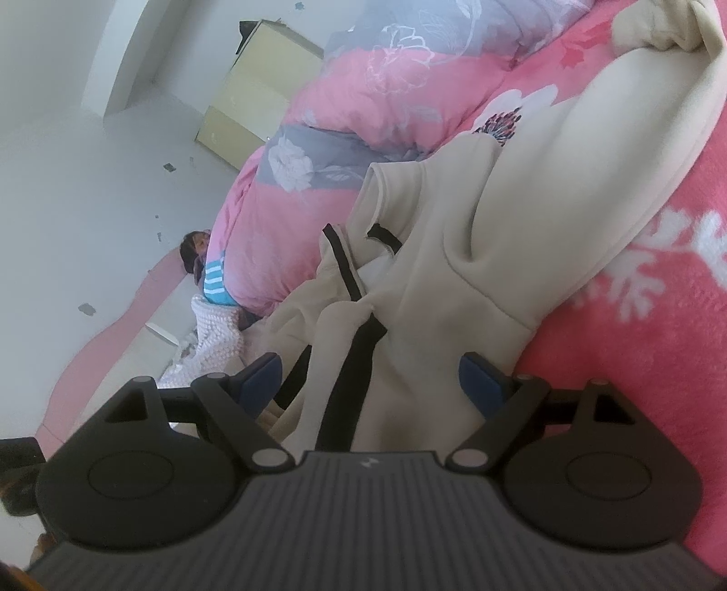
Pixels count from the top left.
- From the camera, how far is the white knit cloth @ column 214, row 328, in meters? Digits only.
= 0.710
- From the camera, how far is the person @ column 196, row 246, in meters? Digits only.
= 1.500
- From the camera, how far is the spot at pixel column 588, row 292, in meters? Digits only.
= 0.110
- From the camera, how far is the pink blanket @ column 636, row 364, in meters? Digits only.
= 0.078
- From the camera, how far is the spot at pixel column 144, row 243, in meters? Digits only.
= 1.582
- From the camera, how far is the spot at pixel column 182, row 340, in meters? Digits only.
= 1.309
